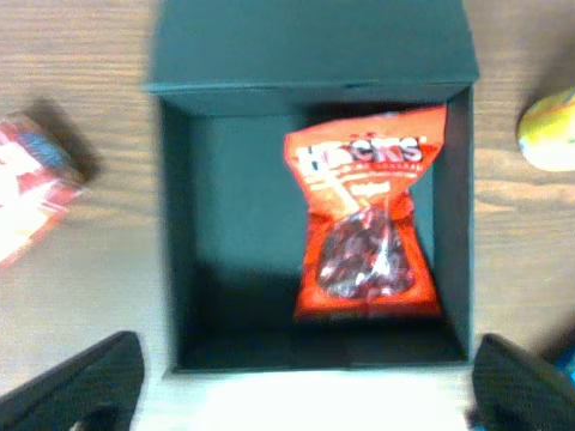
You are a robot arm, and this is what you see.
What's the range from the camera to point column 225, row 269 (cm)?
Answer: Roughly 32.1 cm from the viewpoint.
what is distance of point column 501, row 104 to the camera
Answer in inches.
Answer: It's about 11.7 in away.
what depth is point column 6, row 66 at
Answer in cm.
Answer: I'd say 32.0 cm.
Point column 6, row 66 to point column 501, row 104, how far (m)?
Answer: roughly 0.395 m
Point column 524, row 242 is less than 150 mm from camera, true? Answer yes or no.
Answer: No
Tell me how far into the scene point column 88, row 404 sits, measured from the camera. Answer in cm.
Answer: 7.6 cm or so.
